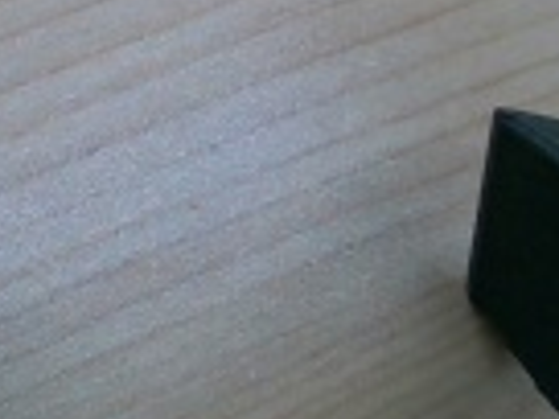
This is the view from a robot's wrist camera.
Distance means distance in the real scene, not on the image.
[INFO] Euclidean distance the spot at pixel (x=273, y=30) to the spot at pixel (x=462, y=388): 5.2 cm.
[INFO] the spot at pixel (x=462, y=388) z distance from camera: 11.0 cm.
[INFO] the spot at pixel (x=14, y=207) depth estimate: 10.8 cm.
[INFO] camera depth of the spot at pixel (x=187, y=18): 12.3 cm.
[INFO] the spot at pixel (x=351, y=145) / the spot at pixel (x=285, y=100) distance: 1.0 cm.
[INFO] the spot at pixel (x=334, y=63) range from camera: 12.5 cm.
